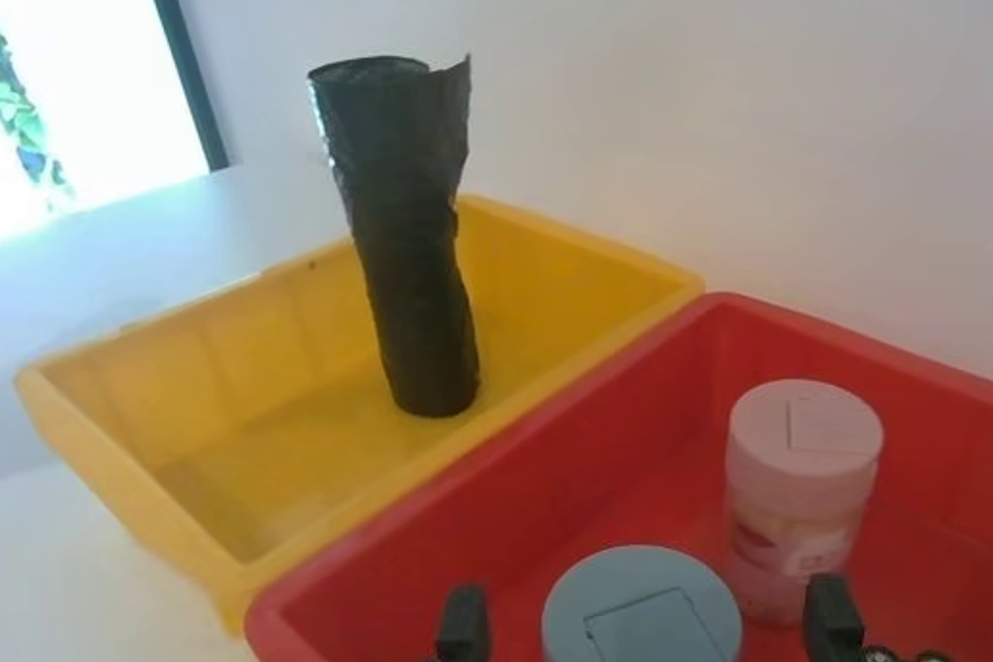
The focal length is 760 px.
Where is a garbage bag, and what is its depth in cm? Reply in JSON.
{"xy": [393, 118], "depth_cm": 28.8}
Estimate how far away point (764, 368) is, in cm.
33.8
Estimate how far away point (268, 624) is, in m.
0.21
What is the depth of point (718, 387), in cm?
35.9
